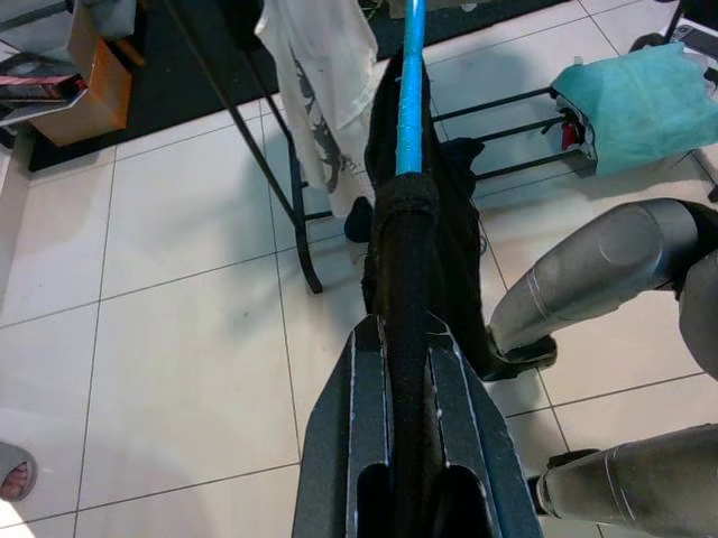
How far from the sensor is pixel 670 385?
2.705ft

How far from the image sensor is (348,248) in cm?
113.6

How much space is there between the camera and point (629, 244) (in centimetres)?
40.0

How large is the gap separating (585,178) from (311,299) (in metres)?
0.70

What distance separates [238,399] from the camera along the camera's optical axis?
1.02 meters

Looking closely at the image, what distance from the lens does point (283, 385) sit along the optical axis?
1006 mm

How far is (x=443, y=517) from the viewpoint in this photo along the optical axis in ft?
0.22

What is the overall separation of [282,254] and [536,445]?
0.73 m

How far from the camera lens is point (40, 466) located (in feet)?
3.37

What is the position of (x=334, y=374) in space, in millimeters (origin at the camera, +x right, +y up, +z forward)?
(-5, -19, 81)

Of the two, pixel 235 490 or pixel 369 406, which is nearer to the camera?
pixel 369 406

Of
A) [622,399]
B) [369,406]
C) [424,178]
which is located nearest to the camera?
[369,406]

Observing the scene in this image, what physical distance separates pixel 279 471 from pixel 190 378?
32.5 cm

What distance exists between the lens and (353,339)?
0.291ft

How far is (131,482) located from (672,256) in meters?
1.05

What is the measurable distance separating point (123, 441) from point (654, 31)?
65.88 inches

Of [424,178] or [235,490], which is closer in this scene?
[424,178]

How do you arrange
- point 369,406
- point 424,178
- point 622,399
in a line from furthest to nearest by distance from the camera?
point 622,399, point 424,178, point 369,406

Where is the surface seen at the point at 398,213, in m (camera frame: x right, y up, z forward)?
(0.008, 0.012, 0.100)

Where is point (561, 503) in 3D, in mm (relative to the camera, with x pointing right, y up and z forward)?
(267, -315, 603)

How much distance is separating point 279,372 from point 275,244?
1.123ft

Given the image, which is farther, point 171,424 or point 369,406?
point 171,424

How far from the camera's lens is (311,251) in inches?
45.80
